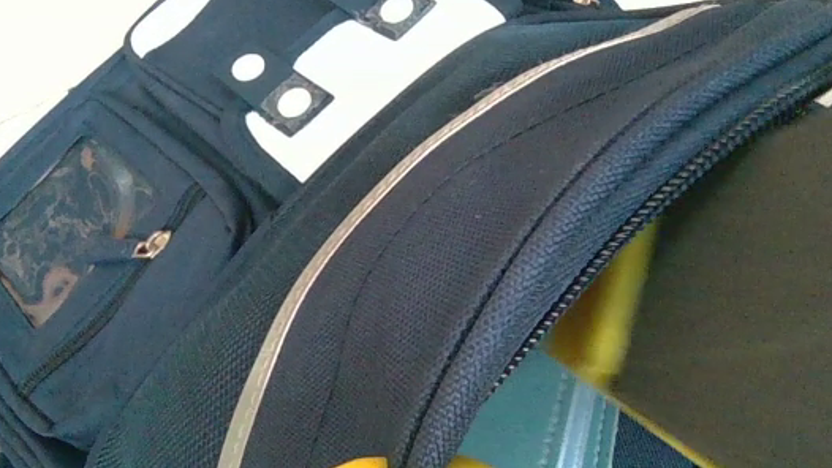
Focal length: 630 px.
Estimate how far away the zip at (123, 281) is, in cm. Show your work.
True size ≈ 11.1 cm
Endpoints: (29, 395), (202, 188)
Size in pixels = √((202 - 29)² + (395 - 188)²) = 270 px
Distance from the camera = focal length · true size / size in pixels = 630 · 11.1 / 270 = 25.9 cm
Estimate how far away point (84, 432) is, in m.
0.239
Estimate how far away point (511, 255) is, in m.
0.086
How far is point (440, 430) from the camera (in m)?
0.080
